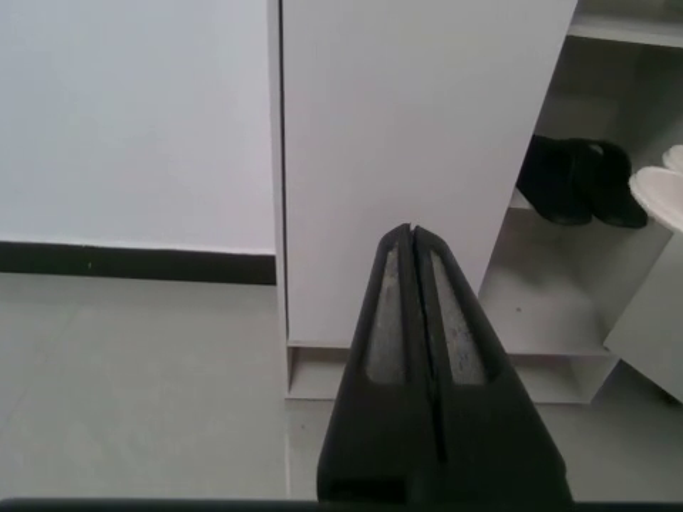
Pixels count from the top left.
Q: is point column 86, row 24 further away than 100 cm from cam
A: no
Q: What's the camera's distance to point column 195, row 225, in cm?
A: 88.9 cm
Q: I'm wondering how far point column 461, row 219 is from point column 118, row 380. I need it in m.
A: 0.625 m
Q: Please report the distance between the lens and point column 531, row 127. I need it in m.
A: 0.456 m
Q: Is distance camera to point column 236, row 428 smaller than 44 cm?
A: no
